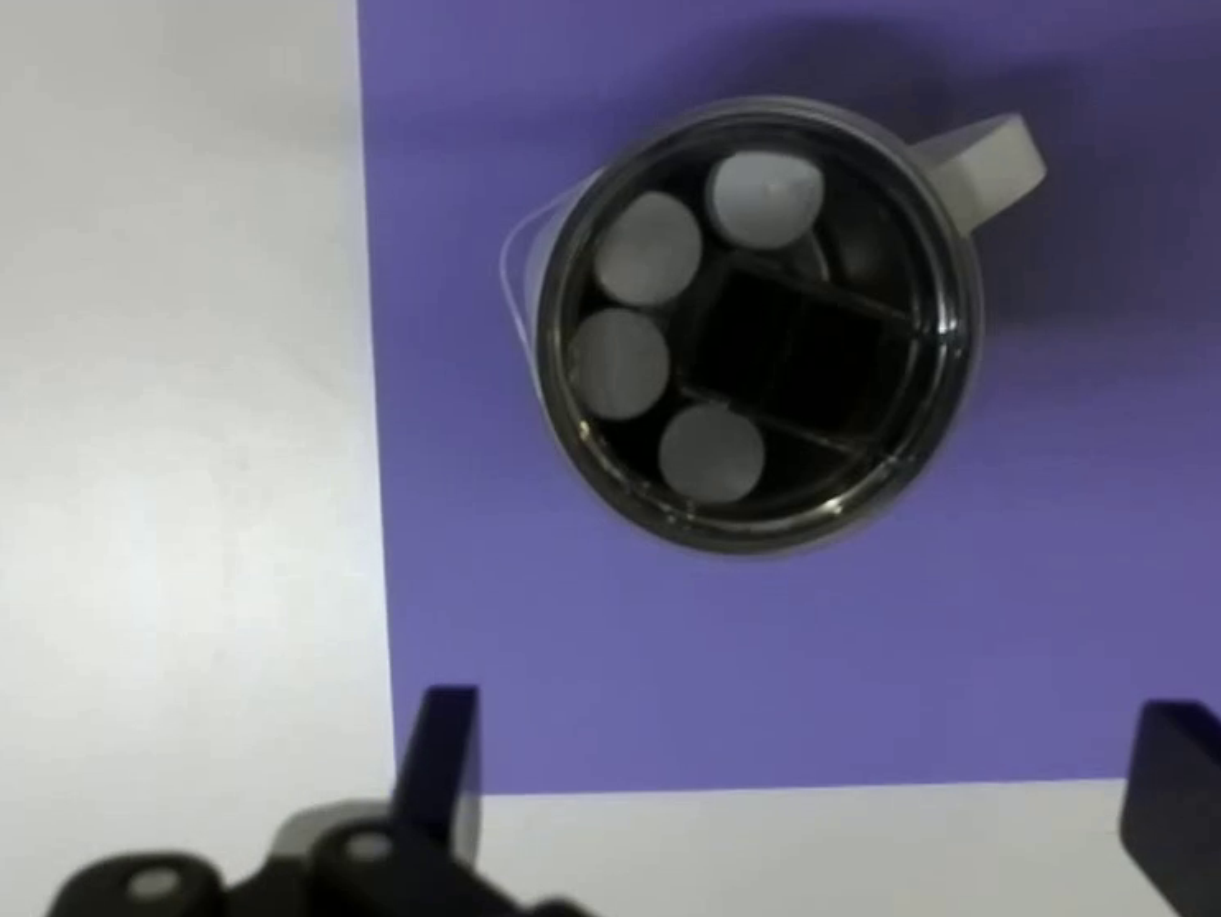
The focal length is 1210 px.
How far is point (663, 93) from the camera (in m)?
0.31
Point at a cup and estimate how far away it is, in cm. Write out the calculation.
Location: (742, 285)
Endpoints: (745, 552), (782, 97)
Size in the image = sqrt((782 - 745)^2 + (552 - 97)^2) = 457 px
True size: about 8.5 cm
Depth = focal length * true size / size in the image = 1210 * 8.5 / 457 = 22.5 cm
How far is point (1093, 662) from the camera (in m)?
0.36
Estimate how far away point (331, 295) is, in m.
0.32
